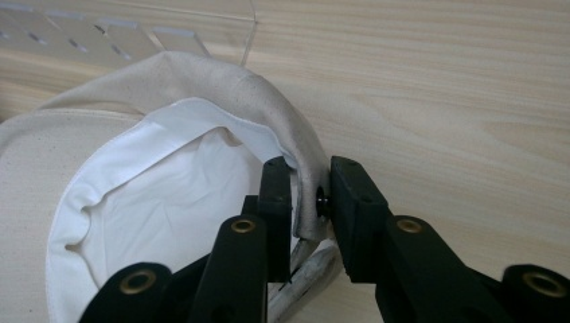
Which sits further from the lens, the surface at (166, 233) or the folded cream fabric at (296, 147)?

the surface at (166, 233)

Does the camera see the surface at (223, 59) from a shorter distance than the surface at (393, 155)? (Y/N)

N

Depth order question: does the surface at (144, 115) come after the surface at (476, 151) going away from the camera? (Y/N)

Y

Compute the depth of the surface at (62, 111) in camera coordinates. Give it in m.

0.234 m

